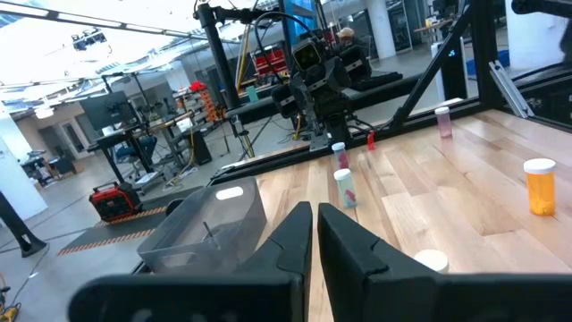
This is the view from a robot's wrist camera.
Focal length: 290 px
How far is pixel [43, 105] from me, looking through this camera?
440.1 cm.
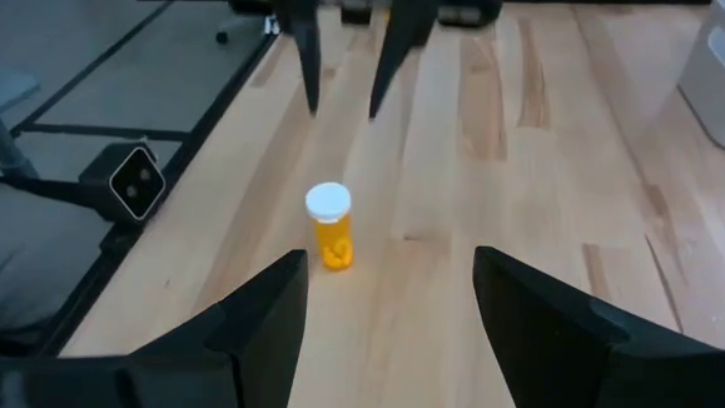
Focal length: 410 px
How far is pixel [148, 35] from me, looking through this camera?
239.8 cm.
